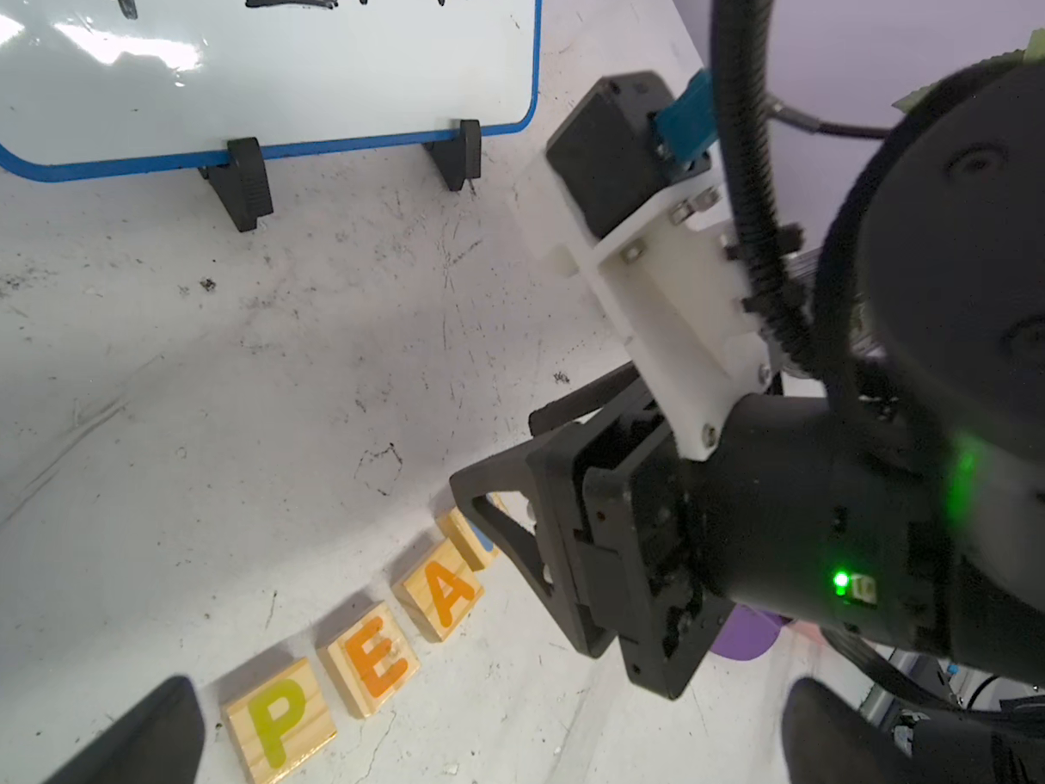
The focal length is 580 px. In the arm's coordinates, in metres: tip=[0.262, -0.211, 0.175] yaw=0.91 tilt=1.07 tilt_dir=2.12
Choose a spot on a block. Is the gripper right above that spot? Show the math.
Block: at (281, 725)
Spot straight below the gripper: (274, 716)
Error right in the picture ~ 0.003 m
Error up in the picture ~ -0.003 m
Picture right, in the arm's axes = (cos(yaw), sin(yaw)) = (cos(0.91), sin(0.91)) = (0.614, 0.790)
Picture up, in the arm's axes = (-sin(yaw), cos(yaw)) = (-0.790, 0.614)
Move = error right * picture right + error up * picture up = 0.003 * (0.614, 0.790) + (-0.003) * (-0.790, 0.614) = (0.004, 0.001) m
Target = tip + move = (0.262, -0.211) + (0.004, 0.001) = (0.266, -0.210) m
Length of the move = sqrt(0.004**2 + 0.001**2) = 0.004 m
Lined up (within 0.02 m)? 0.004 < 0.02, so yes
